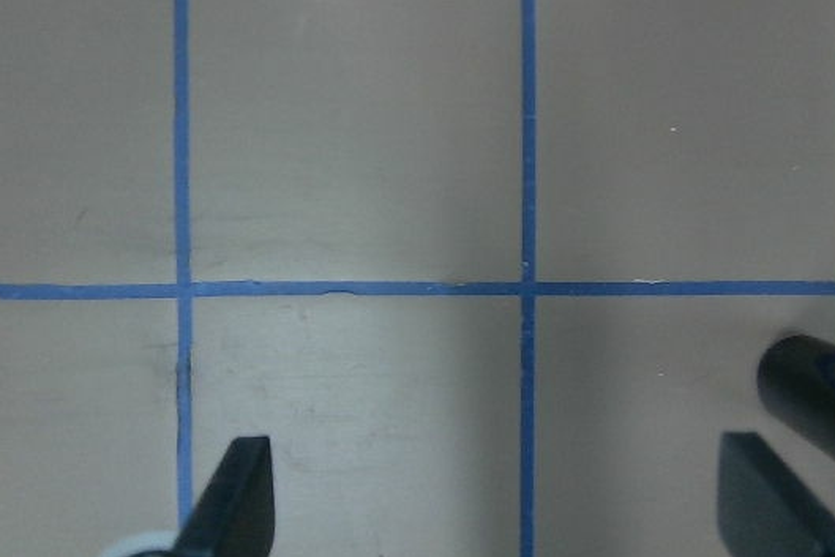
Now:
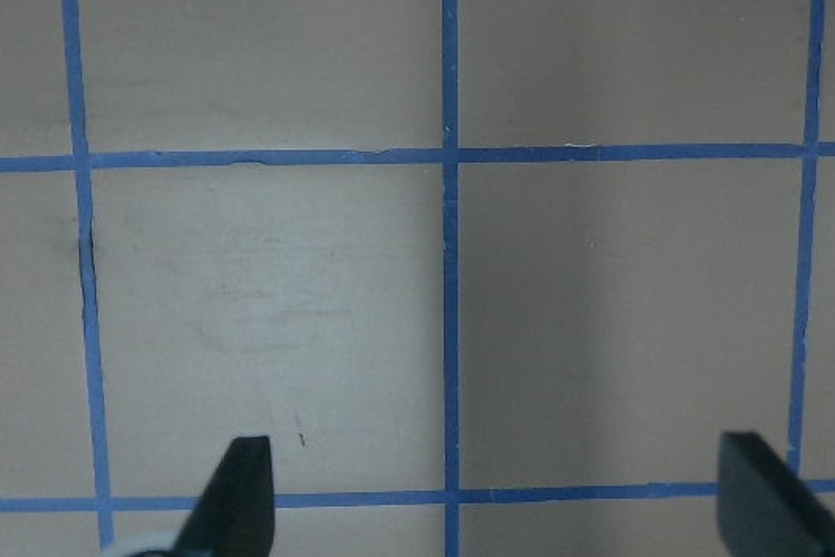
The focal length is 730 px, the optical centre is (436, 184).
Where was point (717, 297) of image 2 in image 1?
[777, 425]
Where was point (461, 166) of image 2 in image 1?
[538, 299]
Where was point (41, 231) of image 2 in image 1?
[142, 355]
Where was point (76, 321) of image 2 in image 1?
[170, 442]
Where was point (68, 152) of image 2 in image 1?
[172, 280]
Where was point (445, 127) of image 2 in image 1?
[524, 262]
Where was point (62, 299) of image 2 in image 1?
[158, 420]
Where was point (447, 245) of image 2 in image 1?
[524, 373]
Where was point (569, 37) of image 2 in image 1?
[638, 181]
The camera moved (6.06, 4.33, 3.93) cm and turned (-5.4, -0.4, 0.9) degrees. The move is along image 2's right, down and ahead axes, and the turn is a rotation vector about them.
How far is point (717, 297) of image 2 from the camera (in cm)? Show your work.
Match in image 1: (777, 425)
Lens distortion: small
Without the rotation = (777, 425) rotated by (5.4, 0.4, -0.9) degrees = (778, 346)
Parallax in x = 778 - 717 = 61 px
Pixels from centre = 778 - 436 = 342 px
Depth = (focal length × move right - pixels from centre × move ahead) / parallax = (730 × 6.06 - 342 × 3.93) / 61 = (4423.8 - 1344.06) / 61 = 3079.74 / 61 = 50.5 cm
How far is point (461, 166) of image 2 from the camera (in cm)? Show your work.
Match in image 1: (538, 299)
Lens distortion: small
Without the rotation = (538, 299) rotated by (5.4, 0.4, -0.9) degrees = (543, 228)
Parallax in x = 543 - 461 = 82 px
Pixels from centre = 543 - 436 = 107 px
Depth = (focal length × move right - pixels from centre × move ahead) / parallax = (730 × 6.06 - 107 × 3.93) / 82 = (4423.8 - 420.51) / 82 = 4003.29 / 82 = 48.8 cm
